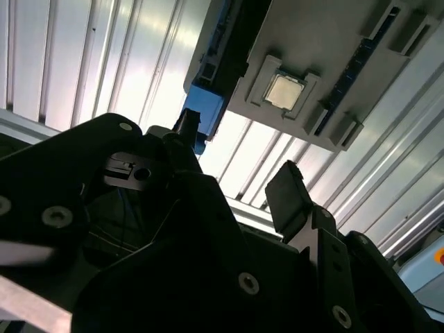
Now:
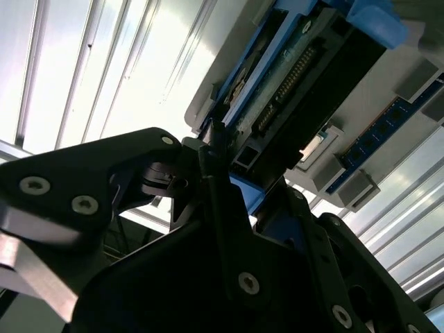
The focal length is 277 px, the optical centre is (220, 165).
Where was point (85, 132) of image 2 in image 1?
[95, 106]
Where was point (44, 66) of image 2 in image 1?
[57, 50]
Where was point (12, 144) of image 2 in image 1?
[36, 122]
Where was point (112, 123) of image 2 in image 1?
[118, 95]
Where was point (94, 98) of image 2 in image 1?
[101, 73]
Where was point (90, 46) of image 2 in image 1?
[94, 29]
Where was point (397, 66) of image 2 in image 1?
[358, 9]
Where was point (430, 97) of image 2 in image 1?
[388, 30]
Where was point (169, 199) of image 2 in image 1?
hidden
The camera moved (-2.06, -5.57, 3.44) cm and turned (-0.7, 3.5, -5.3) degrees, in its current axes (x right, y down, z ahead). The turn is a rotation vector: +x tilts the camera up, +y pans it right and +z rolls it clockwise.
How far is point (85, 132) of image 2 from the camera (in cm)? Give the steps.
Same point in image 1: (95, 106)
Lens distortion: small
Without the rotation = (95, 106) rotated by (0.7, -3.5, 5.3) degrees = (80, 88)
Parallax in y = 88 − 132 = -44 px
Pixels from centre = 88 − 165 = -77 px
Depth = (focal length × move down − pixels from centre × move ahead) / parallax = (277 × (-5.57) − (-77) × 3.44) / (-44) = (-1542.89 − (-264.88)) / (-44) = -1278.01 / (-44) = 29.0 cm
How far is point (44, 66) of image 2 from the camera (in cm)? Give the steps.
Same point in image 1: (57, 50)
Lens distortion: small
Without the rotation = (57, 50) rotated by (0.7, -3.5, 5.3) degrees = (45, 25)
Parallax in y = 25 − 66 = -41 px
Pixels from centre = 25 − 165 = -140 px
Depth = (focal length × move down − pixels from centre × move ahead) / parallax = (277 × (-5.57) − (-140) × 3.44) / (-41) = (-1542.89 − (-481.6)) / (-41) = -1061.29 / (-41) = 25.9 cm
